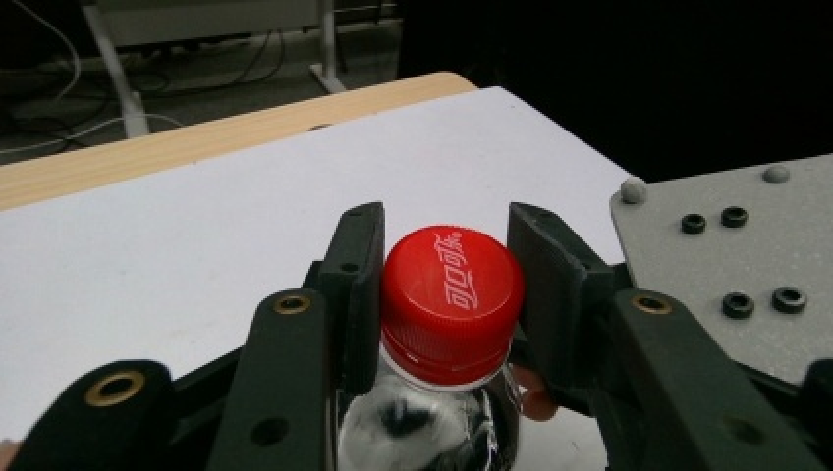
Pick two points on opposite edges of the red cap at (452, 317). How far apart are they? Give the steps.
Actual span ≈ 3.8 cm
Endpoints: (452, 226), (452, 385)
Span in the image = 385 − 226 = 159 px
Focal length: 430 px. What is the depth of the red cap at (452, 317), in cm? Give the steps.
Distance = focal length × actual span / span in the image = 430 × 3.8 / 159 = 10.3 cm
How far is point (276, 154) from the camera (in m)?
0.425
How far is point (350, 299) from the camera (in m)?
0.079
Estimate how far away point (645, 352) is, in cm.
6.0
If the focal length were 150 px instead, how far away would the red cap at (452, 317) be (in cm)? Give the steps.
Distance = focal length × actual span / span in the image = 150 × 3.8 / 159 = 3.6 cm
